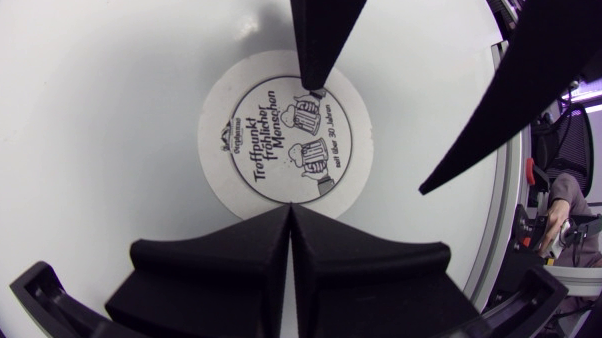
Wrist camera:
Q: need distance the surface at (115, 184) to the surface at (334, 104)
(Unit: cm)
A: 13.1 cm
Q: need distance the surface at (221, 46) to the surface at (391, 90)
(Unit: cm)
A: 11.6 cm
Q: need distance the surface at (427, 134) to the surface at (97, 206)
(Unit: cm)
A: 22.6 cm
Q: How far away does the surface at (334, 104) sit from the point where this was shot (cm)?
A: 13.0 cm
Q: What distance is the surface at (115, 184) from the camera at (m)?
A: 0.088 m
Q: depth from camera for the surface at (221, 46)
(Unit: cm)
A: 10.7 cm
